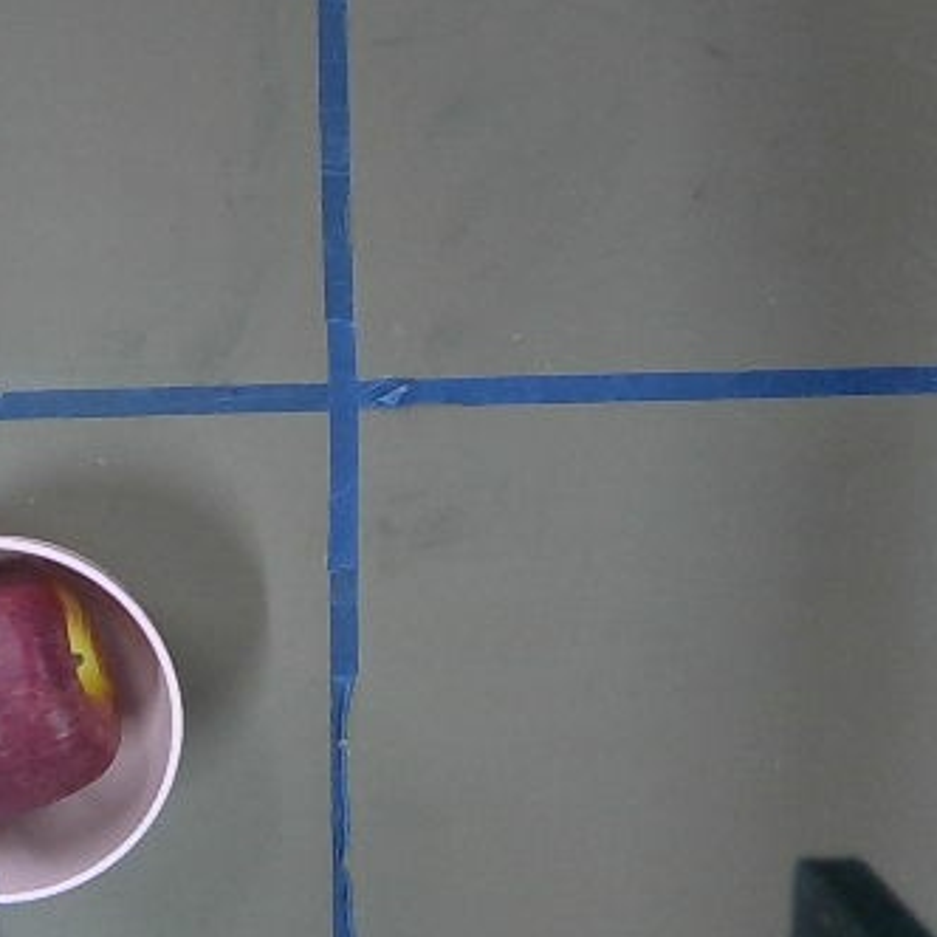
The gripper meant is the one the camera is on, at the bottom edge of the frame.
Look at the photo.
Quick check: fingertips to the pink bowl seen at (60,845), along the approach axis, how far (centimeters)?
26.2
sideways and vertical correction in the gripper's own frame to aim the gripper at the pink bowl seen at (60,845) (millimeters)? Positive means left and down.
89, 109
